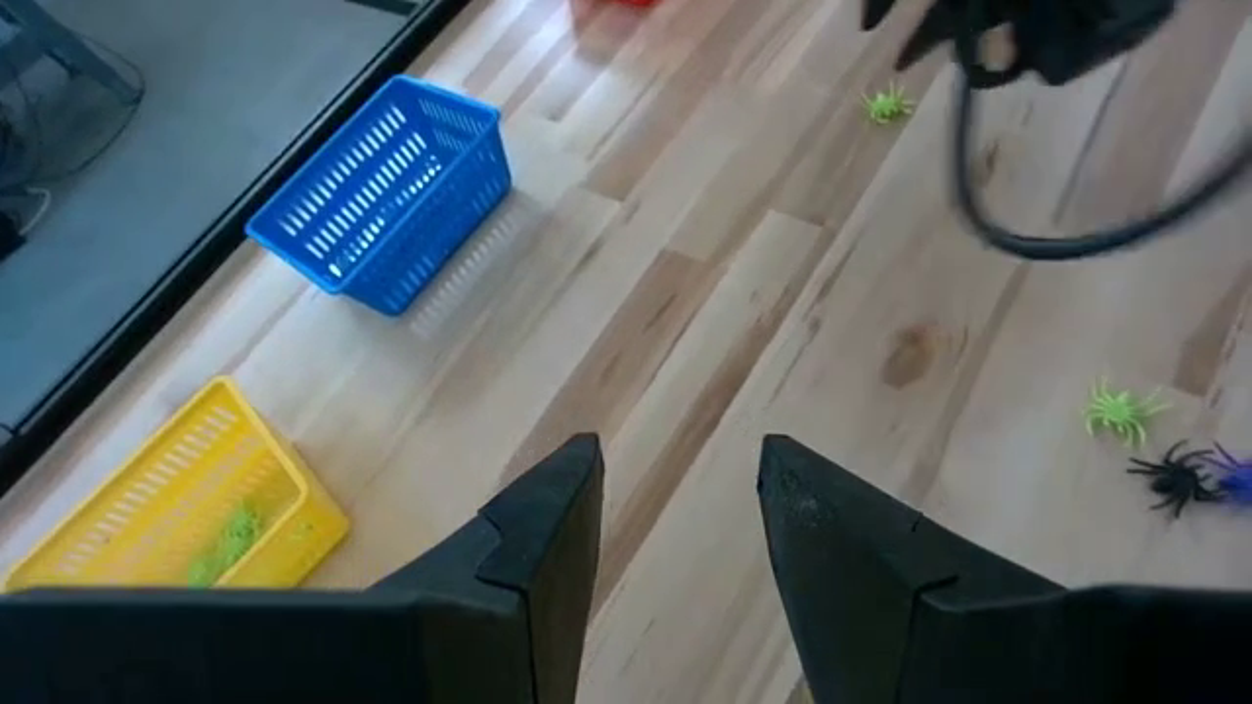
[request] Would turning the camera left reduce the error in centring the green spider at 1119,413?
[reply] no
[request] If this photo were printed on thin paper, held up to a light and viewed from the back, on which side would the tiny black spider at 1176,476 be: right or left?
[reply] left
